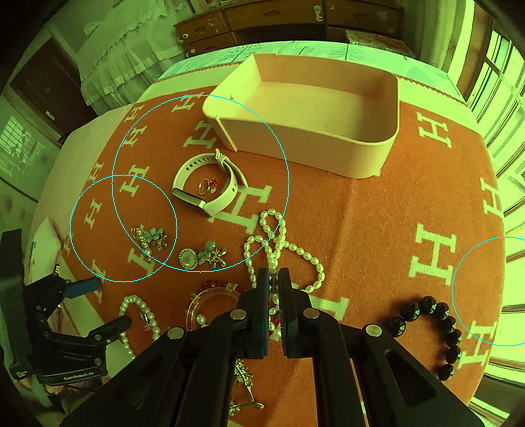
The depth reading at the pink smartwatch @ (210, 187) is 18 centimetres.
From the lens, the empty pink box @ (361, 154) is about 13 centimetres away.
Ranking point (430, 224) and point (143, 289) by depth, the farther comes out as point (143, 289).
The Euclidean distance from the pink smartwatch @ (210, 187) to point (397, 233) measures 17 centimetres.
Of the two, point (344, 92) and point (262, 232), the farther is point (344, 92).
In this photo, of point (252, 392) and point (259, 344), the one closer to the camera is point (259, 344).
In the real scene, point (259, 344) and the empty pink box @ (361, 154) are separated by 13 centimetres, point to point.
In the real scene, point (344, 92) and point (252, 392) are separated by 32 centimetres, point to point.
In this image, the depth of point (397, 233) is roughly 13 centimetres.
